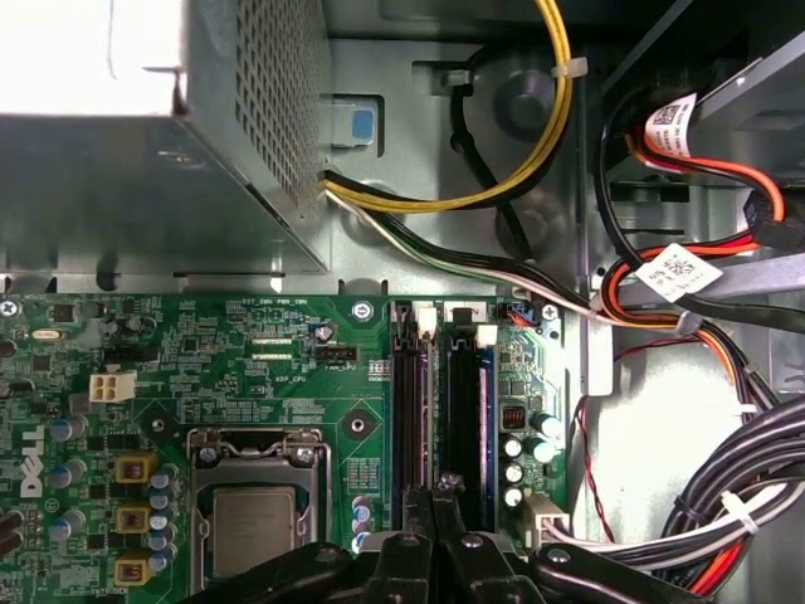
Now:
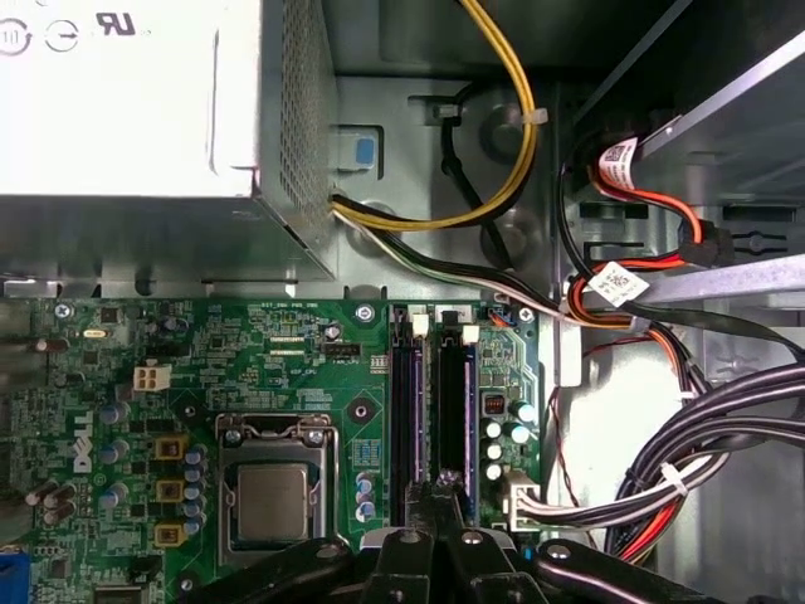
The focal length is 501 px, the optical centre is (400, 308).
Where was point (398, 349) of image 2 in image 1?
[400, 352]
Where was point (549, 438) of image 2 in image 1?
[575, 455]
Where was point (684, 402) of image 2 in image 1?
[745, 417]
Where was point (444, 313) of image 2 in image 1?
[455, 311]
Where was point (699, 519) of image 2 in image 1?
hidden
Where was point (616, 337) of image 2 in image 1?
[653, 339]
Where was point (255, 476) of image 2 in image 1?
[234, 501]
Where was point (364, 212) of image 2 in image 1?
[360, 191]
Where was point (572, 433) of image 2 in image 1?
[601, 449]
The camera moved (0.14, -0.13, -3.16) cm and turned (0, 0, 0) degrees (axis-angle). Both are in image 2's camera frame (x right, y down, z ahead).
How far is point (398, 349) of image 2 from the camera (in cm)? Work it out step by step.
Same point in image 1: (400, 352)
Lens distortion: small
Corrected for the turn = (400, 352) rotated by (0, 0, 0) degrees = (400, 352)
Parallax in y = 352 - 349 = 3 px, too small to triangulate
Depth by eye ≈ 22.0 cm
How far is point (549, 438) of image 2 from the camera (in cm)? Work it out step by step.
Same point in image 1: (575, 455)
Lens distortion: small
Corrected for the turn = (575, 455) rotated by (0, 0, 0) degrees = (575, 455)
Parallax in x = 575 - 549 = 26 px
Pixels from centre = 575 - 400 = 175 px
Depth = (focal length × move right - pixels from centre × move ahead) / parallax = (501 × 0.14 - 175 × (-3.16)) / 26 = (70.14 - (-553)) / 26 = 623.14 / 26 = 24.0 cm
